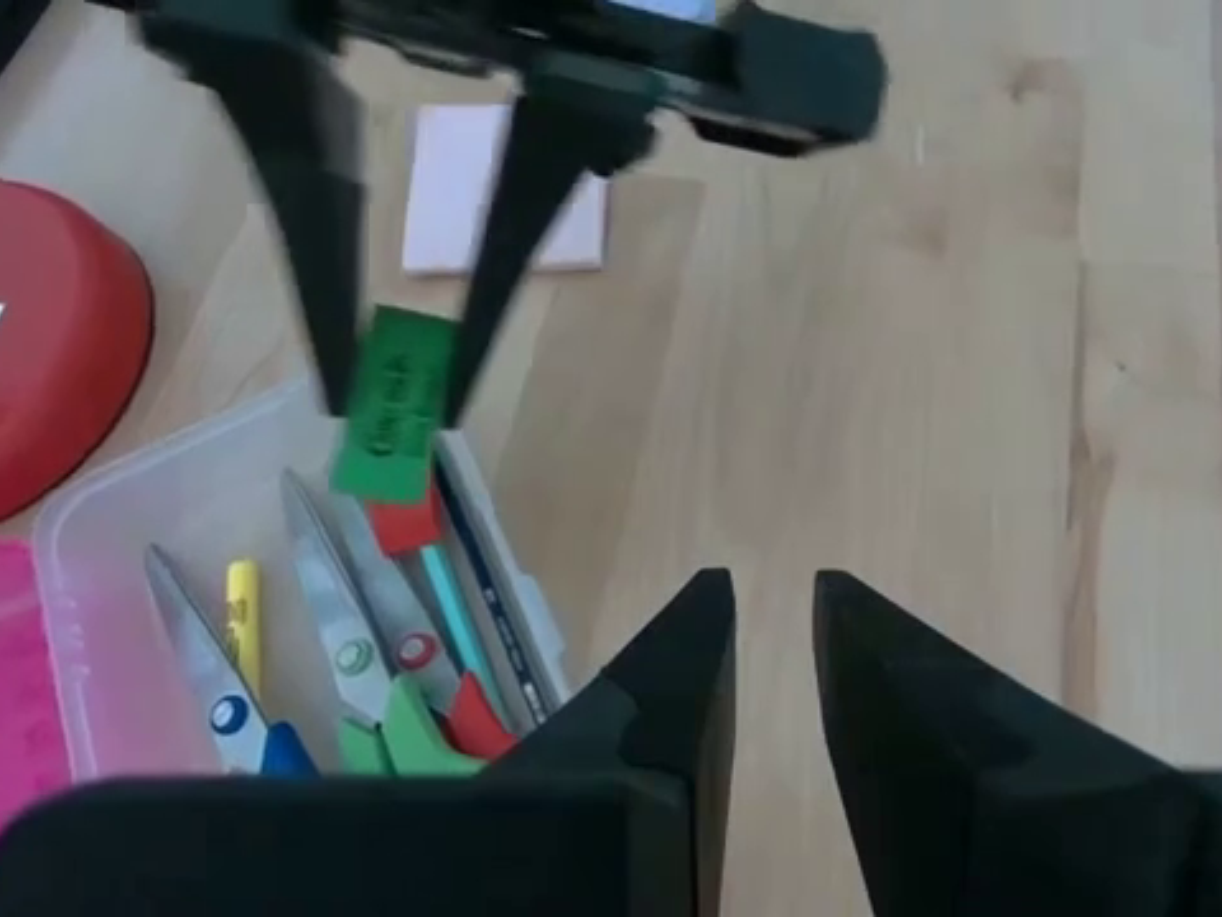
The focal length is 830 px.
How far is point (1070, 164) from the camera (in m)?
0.309
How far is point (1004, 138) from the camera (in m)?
0.317
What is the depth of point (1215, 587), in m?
0.245
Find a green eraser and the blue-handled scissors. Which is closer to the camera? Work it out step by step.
Green eraser: at (398, 398), depth: about 18.1 cm
Blue-handled scissors: at (263, 750), depth: about 22.7 cm
Comparison: 18.1 < 22.7
Closer to the camera: green eraser
